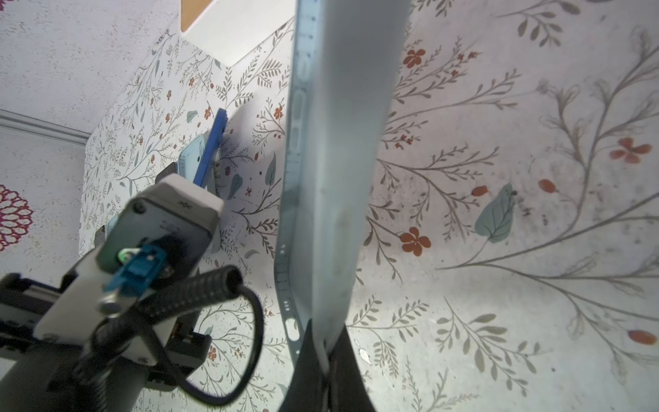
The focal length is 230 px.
Operator: How far is the spot at (430, 37) from where the picture was taken, in centimetres?
Robot: 16.9
Operator: The spot at (84, 105) — depth, in centimetres?
Robot: 61.9
Operator: Measure how far the spot at (543, 194) and the spot at (430, 37) are from each other. Report lengths in centimetres.
Robot: 12.4
Operator: Depth to the spot at (112, 66), please. Report lengths in centimetres.
Robot: 53.3
Operator: Determine whether the spot at (204, 46) is positioned at a distance of less than 40 cm from the camera. Reply YES or NO.
Robot: YES.
Operator: Estimate how far from the lens the spot at (429, 137) is. Report lengths in centimetres.
Robot: 16.2
Operator: Find the distance between the spot at (556, 170) and the camera. Report lengths in centimetres.
Robot: 12.6
